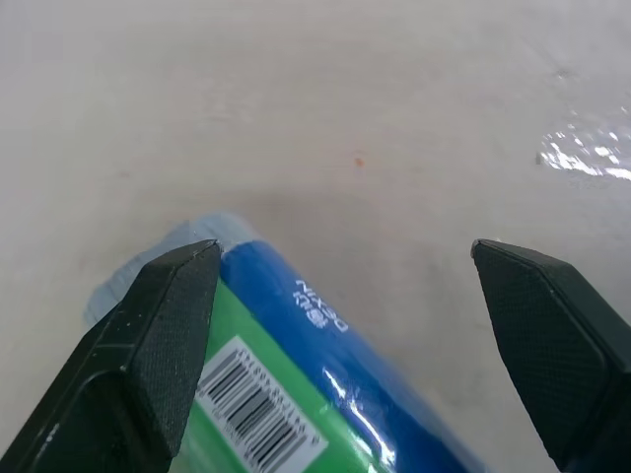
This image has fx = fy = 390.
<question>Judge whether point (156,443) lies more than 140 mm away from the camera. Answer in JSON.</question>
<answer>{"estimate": false}</answer>
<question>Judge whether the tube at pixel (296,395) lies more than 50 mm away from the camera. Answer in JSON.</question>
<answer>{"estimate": true}</answer>
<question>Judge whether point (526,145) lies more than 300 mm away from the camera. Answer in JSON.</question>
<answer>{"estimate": false}</answer>
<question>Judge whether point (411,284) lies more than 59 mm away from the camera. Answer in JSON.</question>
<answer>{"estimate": true}</answer>
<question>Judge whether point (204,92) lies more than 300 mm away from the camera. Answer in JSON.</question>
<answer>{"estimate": false}</answer>
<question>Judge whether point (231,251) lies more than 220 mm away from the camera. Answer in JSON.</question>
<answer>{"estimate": false}</answer>
